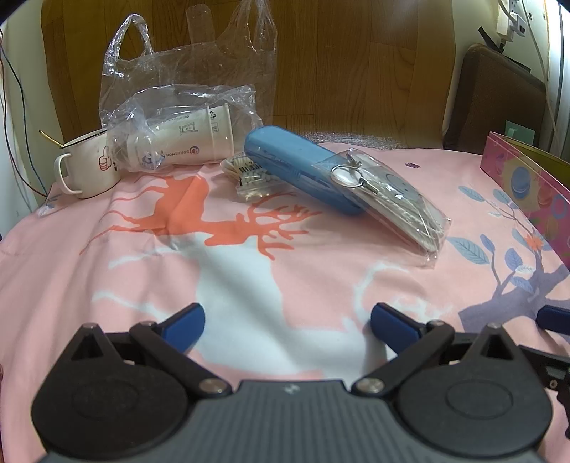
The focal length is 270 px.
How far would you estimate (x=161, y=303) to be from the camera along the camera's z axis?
151 mm

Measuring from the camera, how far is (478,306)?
0.148 metres

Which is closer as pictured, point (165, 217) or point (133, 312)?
point (133, 312)

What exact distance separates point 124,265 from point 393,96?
1.575ft

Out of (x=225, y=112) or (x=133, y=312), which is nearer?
(x=133, y=312)

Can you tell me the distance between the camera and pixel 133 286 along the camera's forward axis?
159 millimetres

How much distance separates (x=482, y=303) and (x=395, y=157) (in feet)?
0.960

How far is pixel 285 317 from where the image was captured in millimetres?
147

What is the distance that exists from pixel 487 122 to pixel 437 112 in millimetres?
139

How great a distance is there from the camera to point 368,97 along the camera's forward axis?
40.2 centimetres

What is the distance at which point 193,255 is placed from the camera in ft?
0.614

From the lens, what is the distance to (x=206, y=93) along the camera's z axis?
0.314 meters

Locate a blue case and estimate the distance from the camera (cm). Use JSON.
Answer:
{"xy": [292, 167], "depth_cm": 23.7}

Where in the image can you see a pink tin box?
(531, 185)

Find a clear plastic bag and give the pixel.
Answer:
(178, 142)

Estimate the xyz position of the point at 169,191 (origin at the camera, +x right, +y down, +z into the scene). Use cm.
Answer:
(-13.9, -6.0, 27.5)

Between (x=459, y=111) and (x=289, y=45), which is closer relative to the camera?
(x=289, y=45)

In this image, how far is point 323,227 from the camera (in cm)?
21.9

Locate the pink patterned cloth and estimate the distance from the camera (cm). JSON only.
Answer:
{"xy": [249, 271], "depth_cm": 17.5}

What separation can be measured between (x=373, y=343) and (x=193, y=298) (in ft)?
0.365

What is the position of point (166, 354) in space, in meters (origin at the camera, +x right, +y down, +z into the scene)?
(-0.040, 0.035, 0.073)

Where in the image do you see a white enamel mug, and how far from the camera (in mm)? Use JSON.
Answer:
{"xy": [89, 167], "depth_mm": 274}
